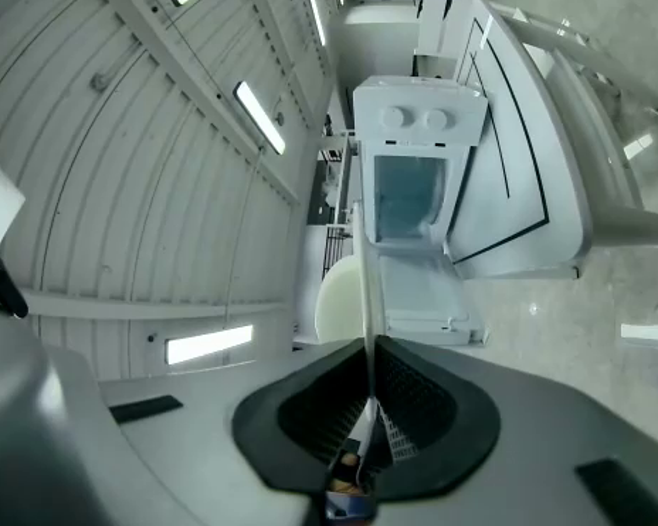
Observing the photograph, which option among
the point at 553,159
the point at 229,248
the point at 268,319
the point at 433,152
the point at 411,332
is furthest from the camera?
the point at 268,319

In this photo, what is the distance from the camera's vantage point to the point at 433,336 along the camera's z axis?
0.30m

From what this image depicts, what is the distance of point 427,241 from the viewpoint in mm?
590

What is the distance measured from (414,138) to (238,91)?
7.635 feet

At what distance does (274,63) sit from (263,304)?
378.1cm

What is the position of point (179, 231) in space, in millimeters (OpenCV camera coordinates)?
(-1456, -262, 1929)

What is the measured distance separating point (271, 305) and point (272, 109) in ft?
10.02

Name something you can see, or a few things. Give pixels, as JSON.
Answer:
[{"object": "dish", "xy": [335, 298]}]

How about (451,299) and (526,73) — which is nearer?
(526,73)

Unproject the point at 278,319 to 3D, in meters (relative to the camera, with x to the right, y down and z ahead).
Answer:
(-0.919, 1.024, 3.921)

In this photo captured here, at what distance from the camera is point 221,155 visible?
2.25m

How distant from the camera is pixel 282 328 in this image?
401.2 cm

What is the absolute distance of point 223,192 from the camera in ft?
7.90

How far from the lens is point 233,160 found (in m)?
2.46

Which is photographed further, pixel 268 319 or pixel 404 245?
pixel 268 319

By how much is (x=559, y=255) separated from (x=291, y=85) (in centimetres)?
450.1

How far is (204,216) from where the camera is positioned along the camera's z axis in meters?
2.21

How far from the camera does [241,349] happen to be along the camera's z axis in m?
2.96
